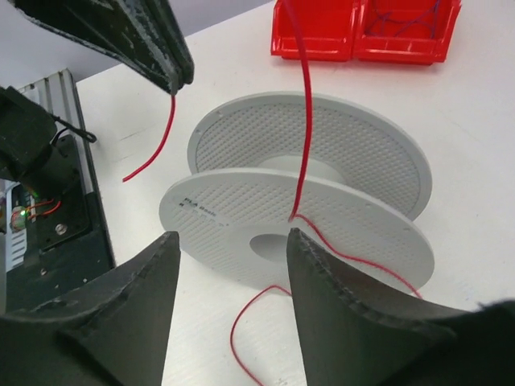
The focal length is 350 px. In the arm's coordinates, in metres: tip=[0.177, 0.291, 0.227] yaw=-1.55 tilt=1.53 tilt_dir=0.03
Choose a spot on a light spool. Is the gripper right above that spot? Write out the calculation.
Light spool: at (227, 205)
Going straight down, the gripper lands at: (277, 347)
Error right in the image ≈ -0.013 m
Error up in the image ≈ 0.051 m
Image right, in the arm's axes = (cos(yaw), sin(yaw)) = (cos(-1.55), sin(-1.55)) = (0.021, -1.000)
Image up, in the arm's axes = (-sin(yaw), cos(yaw)) = (1.000, 0.021)
Move = error right * image right + error up * image up = -0.013 * (0.021, -1.000) + 0.051 * (1.000, 0.021) = (0.051, 0.014) m
New position = tip + move = (0.177, 0.291) + (0.051, 0.014) = (0.228, 0.305) m
Distance to move = sqrt(0.051^2 + 0.014^2) = 0.053 m
Lined up (within 0.02 m)? 0.053 >= 0.02, so no
